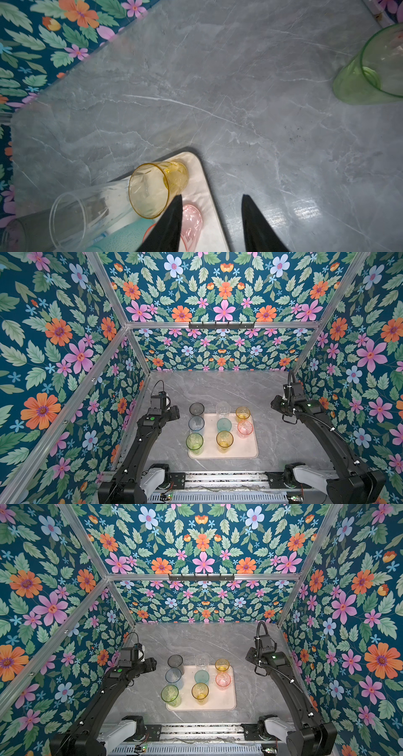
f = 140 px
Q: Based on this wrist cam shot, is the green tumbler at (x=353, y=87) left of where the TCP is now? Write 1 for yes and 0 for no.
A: 0
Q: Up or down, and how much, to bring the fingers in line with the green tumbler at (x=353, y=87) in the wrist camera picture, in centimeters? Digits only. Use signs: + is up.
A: +4
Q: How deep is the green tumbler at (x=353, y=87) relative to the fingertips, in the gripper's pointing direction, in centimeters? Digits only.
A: 13
